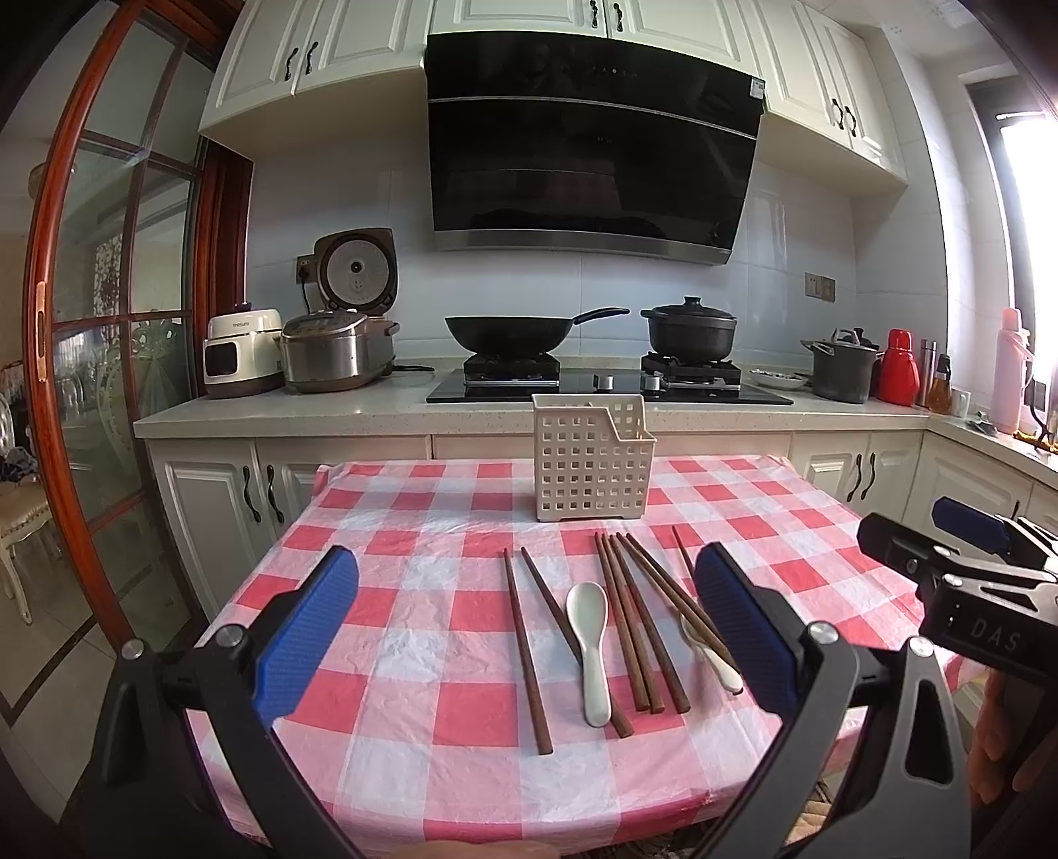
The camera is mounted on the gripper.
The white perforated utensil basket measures 148 millimeters across.
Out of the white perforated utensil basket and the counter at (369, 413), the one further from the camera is the counter.
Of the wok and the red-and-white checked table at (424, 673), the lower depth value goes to the red-and-white checked table.
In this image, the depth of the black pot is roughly 881 millimeters.
